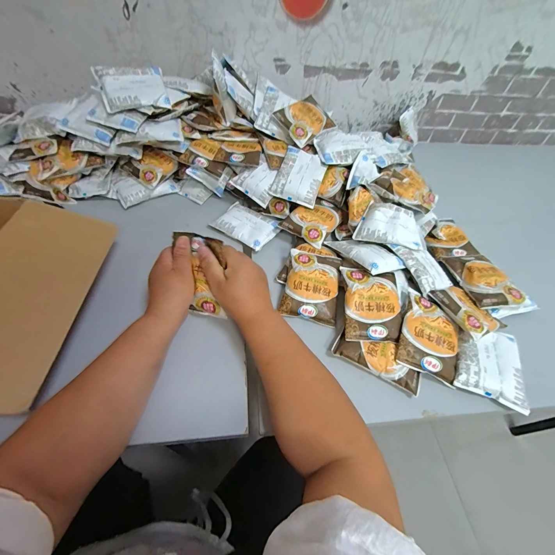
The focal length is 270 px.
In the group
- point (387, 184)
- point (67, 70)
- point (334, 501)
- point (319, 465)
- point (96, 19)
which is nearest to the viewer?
point (334, 501)

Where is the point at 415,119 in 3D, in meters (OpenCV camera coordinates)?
(0.421, -0.483, 0.840)

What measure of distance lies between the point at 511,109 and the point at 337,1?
24.92 inches

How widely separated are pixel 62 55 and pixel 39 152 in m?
0.290

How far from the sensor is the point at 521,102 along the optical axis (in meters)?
0.830

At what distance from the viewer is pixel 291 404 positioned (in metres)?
0.309

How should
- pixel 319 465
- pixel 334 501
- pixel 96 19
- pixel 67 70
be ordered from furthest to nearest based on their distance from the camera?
pixel 67 70 → pixel 96 19 → pixel 319 465 → pixel 334 501

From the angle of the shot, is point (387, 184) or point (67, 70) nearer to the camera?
point (387, 184)

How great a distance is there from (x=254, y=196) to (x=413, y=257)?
0.334 m

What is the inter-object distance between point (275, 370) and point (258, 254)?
26.2 centimetres

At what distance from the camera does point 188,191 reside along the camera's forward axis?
647 millimetres

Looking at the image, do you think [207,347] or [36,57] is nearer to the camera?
[207,347]

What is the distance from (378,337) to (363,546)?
0.260 meters

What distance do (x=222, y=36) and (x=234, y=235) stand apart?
0.500 m

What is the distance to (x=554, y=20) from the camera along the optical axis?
0.681 m

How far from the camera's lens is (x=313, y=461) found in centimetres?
28.6

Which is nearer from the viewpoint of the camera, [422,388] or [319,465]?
[319,465]

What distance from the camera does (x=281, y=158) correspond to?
0.593 meters

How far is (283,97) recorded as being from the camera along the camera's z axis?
63.1cm

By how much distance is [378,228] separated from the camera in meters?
0.504

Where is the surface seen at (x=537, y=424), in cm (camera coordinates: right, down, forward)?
(90.8, 51.4, 96.0)

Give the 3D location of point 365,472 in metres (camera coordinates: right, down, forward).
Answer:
(0.084, 0.186, 0.262)

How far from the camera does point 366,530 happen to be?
196 mm
